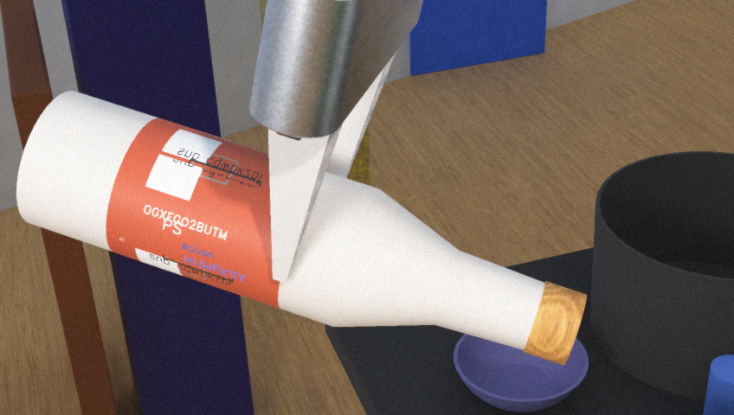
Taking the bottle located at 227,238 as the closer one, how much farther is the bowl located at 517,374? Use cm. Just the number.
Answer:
45
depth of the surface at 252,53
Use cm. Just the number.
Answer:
331
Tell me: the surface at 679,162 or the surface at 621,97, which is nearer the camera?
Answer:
surface at 679,162
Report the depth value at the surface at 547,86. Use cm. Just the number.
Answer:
360
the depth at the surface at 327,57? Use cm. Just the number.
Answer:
34
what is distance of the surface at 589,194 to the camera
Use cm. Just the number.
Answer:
299
